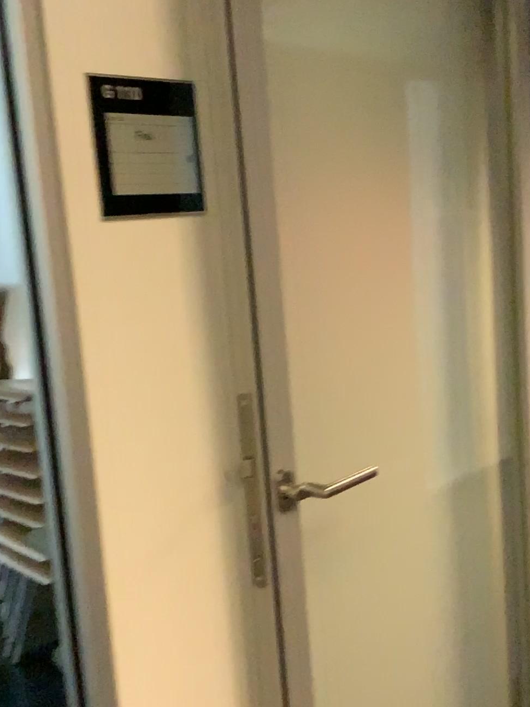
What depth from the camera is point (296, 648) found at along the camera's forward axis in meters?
1.45

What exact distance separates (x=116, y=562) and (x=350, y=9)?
44.6 inches

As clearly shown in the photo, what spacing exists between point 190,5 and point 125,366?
563 millimetres

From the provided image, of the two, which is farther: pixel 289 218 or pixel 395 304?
pixel 395 304

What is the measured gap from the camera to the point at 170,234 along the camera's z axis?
144cm

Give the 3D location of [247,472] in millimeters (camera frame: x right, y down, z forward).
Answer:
(-27, 189, 1393)

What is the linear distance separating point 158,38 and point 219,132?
0.19 metres

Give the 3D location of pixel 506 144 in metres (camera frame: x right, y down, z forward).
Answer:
(0.54, -0.46, 1.92)

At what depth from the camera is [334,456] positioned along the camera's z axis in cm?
176

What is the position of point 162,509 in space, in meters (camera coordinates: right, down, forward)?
(-0.17, 0.26, 1.47)

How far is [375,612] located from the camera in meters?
1.88

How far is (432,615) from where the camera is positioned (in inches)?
79.6

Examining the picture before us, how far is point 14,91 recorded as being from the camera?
1.27 metres

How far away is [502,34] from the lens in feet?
6.10

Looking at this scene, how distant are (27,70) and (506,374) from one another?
133 centimetres

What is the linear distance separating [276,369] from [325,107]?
0.54 meters

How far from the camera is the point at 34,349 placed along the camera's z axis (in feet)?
4.33

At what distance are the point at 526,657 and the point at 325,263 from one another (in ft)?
4.21

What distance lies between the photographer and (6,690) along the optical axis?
2941 millimetres
